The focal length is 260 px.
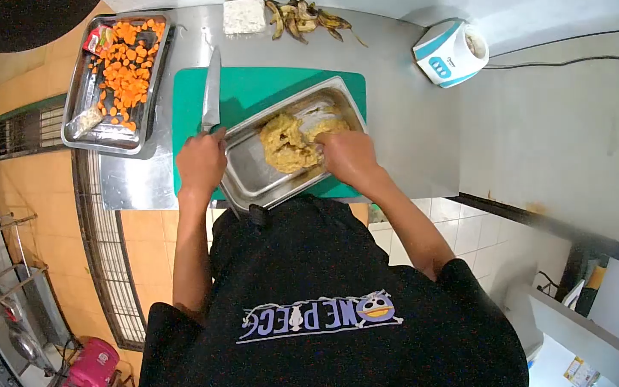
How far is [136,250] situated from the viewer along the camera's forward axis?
1.230m

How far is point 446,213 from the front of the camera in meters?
1.621

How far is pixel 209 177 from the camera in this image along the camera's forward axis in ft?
1.313

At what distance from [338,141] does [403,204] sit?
155mm

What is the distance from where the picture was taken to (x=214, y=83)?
0.516 m

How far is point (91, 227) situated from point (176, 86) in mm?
1295

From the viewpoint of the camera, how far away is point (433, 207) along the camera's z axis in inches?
62.91

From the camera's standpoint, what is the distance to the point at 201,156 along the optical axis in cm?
40.4

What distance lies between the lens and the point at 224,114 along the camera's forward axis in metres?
0.534

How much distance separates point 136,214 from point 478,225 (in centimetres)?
223.9

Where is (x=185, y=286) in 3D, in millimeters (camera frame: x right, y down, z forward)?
(-199, 153, 375)

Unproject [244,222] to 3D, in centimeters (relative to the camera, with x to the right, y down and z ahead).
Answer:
(-12.0, 5.4, 47.6)

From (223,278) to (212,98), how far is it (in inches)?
14.86

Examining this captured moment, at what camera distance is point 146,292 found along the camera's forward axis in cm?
124.0

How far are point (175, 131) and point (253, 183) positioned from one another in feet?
0.693

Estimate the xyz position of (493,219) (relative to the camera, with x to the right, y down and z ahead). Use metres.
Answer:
(1.461, 0.217, 1.697)

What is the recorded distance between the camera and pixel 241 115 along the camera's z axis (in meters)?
0.537
